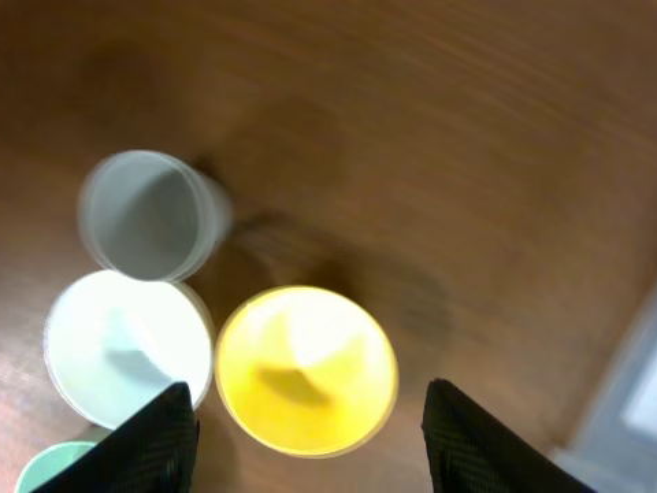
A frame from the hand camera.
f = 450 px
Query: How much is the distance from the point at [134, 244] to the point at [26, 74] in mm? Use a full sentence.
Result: The distance of the point at [134, 244] from the point at [26, 74] is about 173 millimeters.
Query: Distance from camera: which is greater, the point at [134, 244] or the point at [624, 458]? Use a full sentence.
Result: In terms of distance to the camera, between the point at [134, 244] and the point at [624, 458] the larger belongs to the point at [624, 458].
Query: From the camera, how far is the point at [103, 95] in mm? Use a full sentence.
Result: The distance from the camera to the point at [103, 95] comes out to 333 millimeters.
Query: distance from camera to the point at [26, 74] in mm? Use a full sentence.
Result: The point at [26, 74] appears at a camera distance of 334 millimeters.
